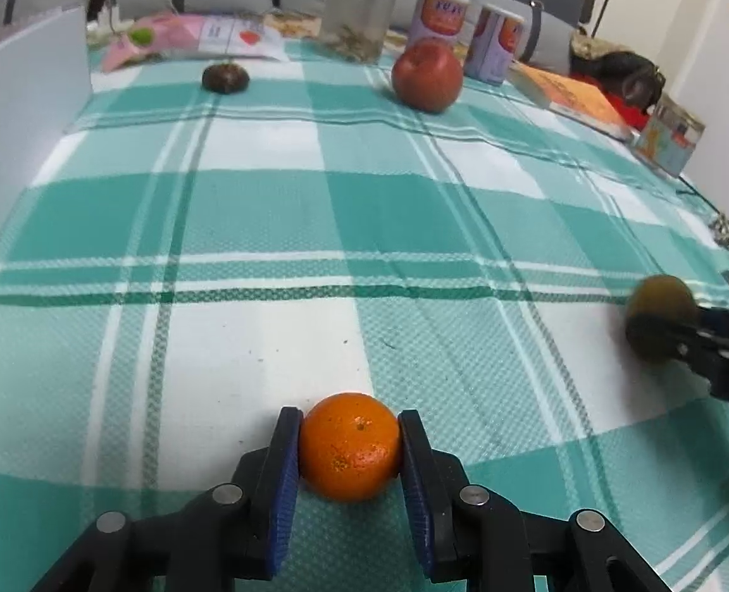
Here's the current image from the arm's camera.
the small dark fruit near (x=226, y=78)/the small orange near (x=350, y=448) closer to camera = small orange
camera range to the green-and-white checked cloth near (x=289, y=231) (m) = 0.185
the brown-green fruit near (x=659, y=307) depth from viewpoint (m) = 0.162
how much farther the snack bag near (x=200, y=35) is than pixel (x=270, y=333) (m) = 0.185
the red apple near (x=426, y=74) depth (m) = 0.299
